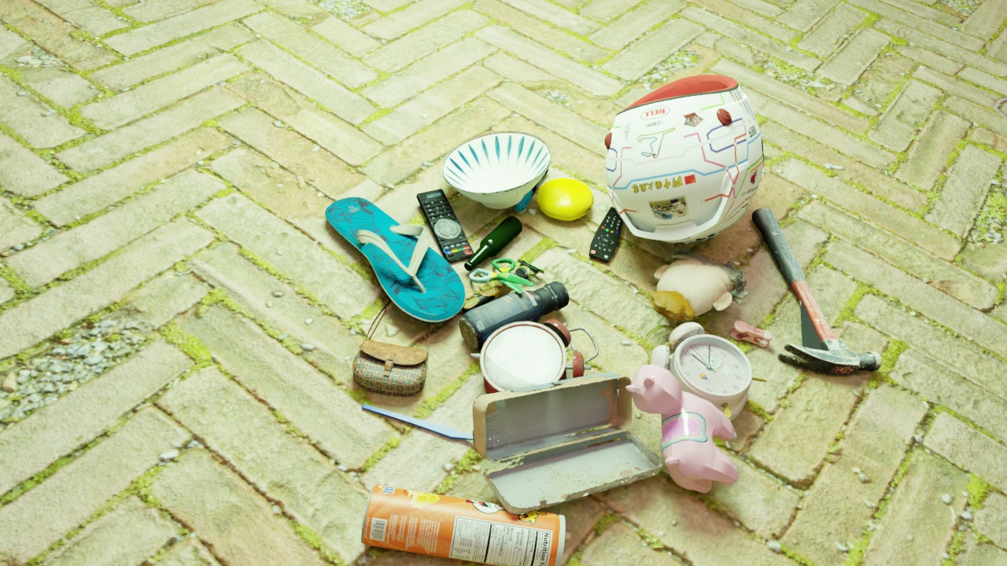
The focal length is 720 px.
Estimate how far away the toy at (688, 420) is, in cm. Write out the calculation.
Edges: (644, 364), (708, 491)
Physical size ~ 16.9 cm
Size in pixels = sqrt((708 - 644)**2 + (491 - 364)**2) = 142 px
Depth = focal length * physical size / size in pixels = 720 * 16.9 / 142 = 85.7 cm
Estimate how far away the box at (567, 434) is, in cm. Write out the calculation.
Edges: (474, 447), (631, 402)
Physical size ~ 19.0 cm
Size in pixels = sqrt((631 - 474)**2 + (447 - 402)**2) = 163 px
Depth = focal length * physical size / size in pixels = 720 * 19.0 / 163 = 83.9 cm
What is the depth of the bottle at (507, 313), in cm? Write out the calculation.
Edges: (461, 336), (563, 285)
Physical size ~ 15.7 cm
Size in pixels = sqrt((563 - 461)**2 + (336 - 285)**2) = 114 px
Depth = focal length * physical size / size in pixels = 720 * 15.7 / 114 = 99.2 cm
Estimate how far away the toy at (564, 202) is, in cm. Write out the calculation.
Edges: (536, 200), (593, 200)
Physical size ~ 9.4 cm
Size in pixels = 593 - 536 = 57 px
Depth = focal length * physical size / size in pixels = 720 * 9.4 / 57 = 118.7 cm
